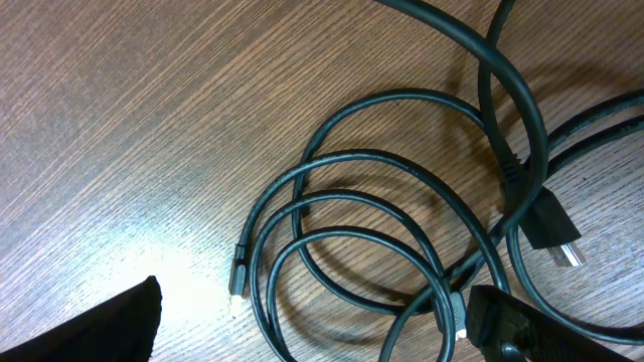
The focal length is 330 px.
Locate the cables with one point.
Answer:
(372, 231)

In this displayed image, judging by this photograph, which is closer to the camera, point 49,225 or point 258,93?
point 258,93

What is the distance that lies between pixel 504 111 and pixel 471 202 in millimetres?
51

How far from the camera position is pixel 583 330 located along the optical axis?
17.4cm

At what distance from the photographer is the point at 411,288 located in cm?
18.7

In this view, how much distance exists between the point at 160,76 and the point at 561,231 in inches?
8.61

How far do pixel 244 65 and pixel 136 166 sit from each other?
0.305ft

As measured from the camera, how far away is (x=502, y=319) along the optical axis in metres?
0.081

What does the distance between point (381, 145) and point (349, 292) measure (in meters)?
0.086

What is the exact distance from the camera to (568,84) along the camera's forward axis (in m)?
0.165

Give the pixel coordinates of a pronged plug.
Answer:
[555, 239]

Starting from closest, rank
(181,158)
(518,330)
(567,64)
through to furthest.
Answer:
(518,330) → (567,64) → (181,158)

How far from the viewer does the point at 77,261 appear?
0.218m

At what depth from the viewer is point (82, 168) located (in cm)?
20.9

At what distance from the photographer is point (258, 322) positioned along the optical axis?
0.626 ft

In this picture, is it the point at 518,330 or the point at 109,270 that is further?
the point at 109,270

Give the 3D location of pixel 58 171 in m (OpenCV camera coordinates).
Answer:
(-0.170, -0.006, 0.212)

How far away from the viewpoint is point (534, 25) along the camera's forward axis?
6.46 inches

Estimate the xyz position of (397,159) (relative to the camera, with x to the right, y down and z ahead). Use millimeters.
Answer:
(40, -10, 166)
